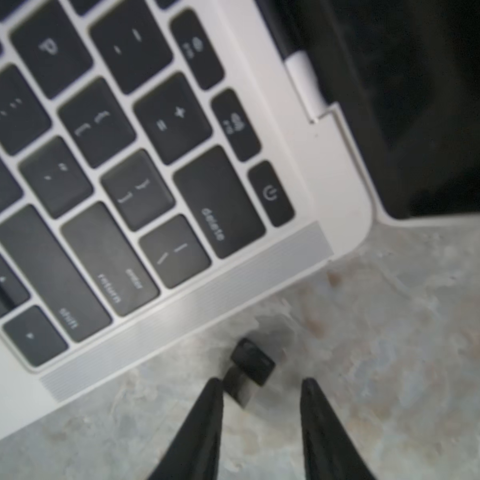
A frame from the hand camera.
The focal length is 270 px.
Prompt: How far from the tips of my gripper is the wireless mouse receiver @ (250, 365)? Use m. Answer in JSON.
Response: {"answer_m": 0.010}

